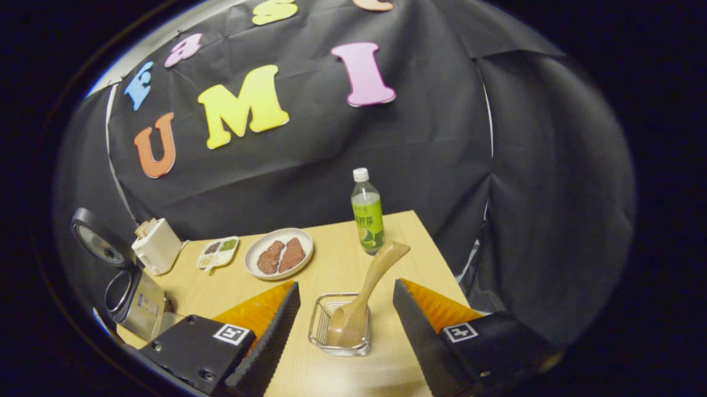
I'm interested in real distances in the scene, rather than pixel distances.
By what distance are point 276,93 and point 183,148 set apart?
1.557 ft

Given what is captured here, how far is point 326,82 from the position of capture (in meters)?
0.572

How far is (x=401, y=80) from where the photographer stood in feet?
1.875

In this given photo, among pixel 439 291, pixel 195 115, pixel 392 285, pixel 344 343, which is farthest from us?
pixel 195 115

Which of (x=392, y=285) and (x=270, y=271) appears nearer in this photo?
(x=392, y=285)

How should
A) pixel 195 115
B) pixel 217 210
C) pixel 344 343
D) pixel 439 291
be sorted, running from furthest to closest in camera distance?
pixel 217 210, pixel 195 115, pixel 439 291, pixel 344 343

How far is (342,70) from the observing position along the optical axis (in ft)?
1.823

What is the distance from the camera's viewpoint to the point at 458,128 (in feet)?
2.060

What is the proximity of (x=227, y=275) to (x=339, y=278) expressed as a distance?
1.118 feet

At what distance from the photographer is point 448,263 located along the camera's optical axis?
2.951ft

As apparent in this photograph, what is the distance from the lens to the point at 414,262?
390mm

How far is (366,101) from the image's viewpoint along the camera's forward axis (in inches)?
23.74

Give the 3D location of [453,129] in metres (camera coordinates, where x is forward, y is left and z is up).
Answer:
(0.633, -0.380, 0.298)

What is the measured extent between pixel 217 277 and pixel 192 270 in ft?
0.534

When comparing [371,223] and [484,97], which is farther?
[484,97]

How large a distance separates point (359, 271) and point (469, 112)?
746 mm

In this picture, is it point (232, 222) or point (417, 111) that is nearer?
point (417, 111)

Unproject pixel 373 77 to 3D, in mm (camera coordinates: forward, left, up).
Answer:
(567, -77, 487)

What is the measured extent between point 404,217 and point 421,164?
26.8 cm

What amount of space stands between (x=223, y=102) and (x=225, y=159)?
0.879 feet

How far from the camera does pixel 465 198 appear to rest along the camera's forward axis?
737 mm

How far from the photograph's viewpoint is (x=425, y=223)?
0.784 metres

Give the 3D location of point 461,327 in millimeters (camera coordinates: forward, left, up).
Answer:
(62, -53, -68)
